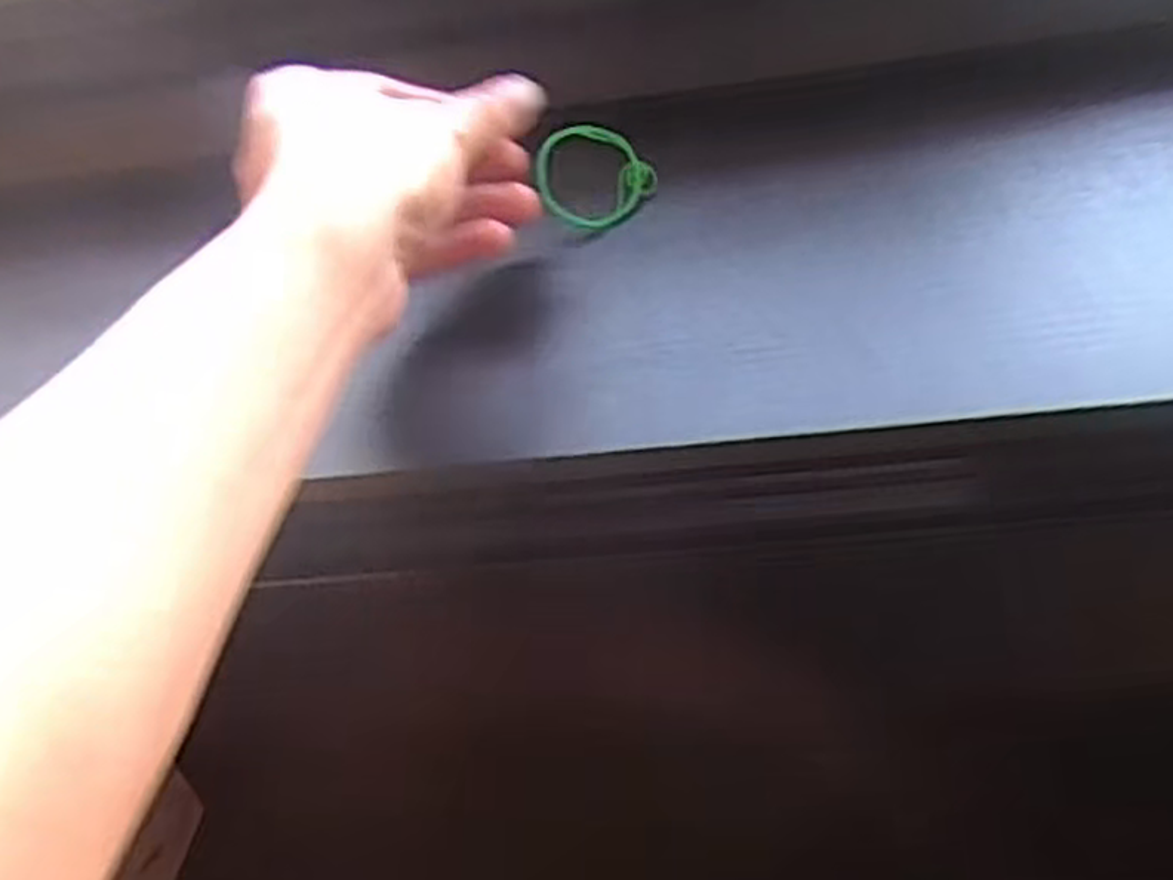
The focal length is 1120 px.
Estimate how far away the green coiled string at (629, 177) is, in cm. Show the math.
Opposite edges: (548, 136), (630, 217)
Real span ≈ 4.4 cm
Apparent span = √((630 - 548)² + (217 - 136)²) = 115 px
Depth = focal length · real span / apparent span = 1120 · 4.4 / 115 = 42.9 cm
